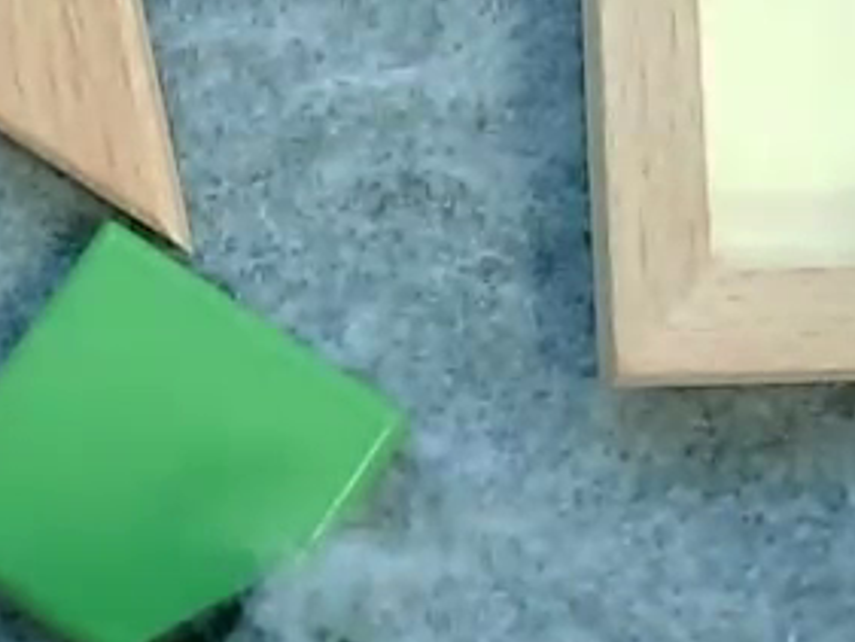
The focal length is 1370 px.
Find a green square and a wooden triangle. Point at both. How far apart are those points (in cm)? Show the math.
Green square: at (150, 482), depth ≈ 12.9 cm
Wooden triangle: at (59, 16), depth ≈ 13.4 cm
Gap in the image plane ≈ 4.6 cm
Depth gap = 13.4 - 12.9 = 0.5 cm
Total distance = sqrt(gap in the image plane^2 + depth gap^2) = sqrt(4.6^2 + 0.5^2) = 4.6 cm
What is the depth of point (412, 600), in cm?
13.6
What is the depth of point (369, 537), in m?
0.137
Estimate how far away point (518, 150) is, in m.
0.140
